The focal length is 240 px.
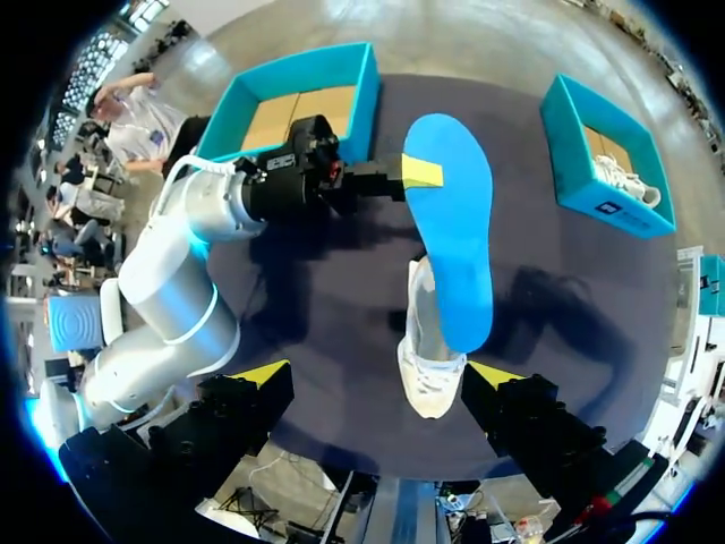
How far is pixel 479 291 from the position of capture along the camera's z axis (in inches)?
8.49

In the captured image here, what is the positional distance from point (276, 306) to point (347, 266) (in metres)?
0.17

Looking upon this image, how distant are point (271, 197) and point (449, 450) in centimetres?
54.8

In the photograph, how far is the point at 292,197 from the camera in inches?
7.62

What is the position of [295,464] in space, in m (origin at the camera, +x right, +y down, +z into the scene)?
(-0.606, 1.346, 1.267)

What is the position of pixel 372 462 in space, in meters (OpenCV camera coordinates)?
(-0.015, 0.415, 0.421)

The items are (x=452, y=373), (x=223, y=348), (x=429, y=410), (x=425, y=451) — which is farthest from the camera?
(x=425, y=451)

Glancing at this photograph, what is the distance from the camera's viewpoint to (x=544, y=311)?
386mm

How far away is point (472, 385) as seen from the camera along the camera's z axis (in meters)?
0.10

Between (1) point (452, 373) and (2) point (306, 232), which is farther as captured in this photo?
(2) point (306, 232)

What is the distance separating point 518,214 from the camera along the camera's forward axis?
1.313ft

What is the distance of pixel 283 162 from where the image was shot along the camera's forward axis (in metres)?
0.19

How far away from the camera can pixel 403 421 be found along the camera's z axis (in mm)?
416

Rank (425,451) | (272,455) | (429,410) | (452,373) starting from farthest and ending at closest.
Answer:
(272,455) > (425,451) > (429,410) > (452,373)

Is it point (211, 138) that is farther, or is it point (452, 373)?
point (211, 138)

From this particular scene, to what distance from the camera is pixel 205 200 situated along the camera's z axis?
0.19 metres

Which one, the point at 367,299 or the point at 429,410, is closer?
the point at 429,410

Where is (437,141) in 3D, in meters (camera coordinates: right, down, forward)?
(0.059, -0.138, 0.205)

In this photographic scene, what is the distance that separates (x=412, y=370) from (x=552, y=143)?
57.1 cm

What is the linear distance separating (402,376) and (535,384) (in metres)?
0.34

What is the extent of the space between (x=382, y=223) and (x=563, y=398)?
1.836ft

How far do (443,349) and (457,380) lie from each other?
0.06 metres

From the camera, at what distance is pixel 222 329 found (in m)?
0.22
